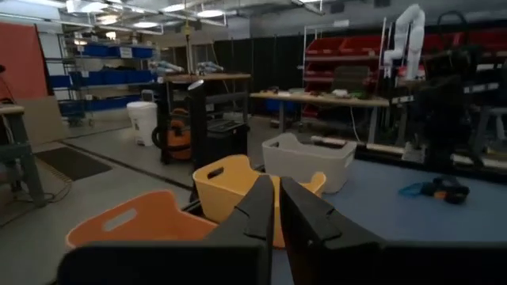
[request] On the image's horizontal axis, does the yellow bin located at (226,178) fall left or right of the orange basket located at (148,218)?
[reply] right
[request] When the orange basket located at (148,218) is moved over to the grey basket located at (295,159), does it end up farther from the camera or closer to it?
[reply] farther
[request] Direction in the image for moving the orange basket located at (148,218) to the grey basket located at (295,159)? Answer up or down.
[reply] up
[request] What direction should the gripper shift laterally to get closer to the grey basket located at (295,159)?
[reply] right
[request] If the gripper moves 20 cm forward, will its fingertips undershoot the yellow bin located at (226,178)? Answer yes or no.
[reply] yes
